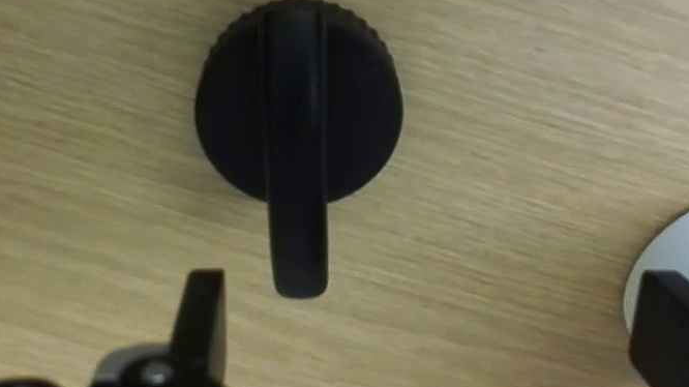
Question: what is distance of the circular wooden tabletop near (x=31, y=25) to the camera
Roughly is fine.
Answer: 25 centimeters.

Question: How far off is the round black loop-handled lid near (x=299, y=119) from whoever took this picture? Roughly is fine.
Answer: 21 centimeters.

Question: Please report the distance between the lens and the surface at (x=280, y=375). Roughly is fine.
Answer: 33 centimeters.

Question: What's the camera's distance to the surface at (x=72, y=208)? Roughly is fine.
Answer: 29 centimeters.

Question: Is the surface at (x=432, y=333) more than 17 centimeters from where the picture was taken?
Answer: Yes.

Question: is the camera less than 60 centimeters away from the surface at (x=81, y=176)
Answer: Yes.

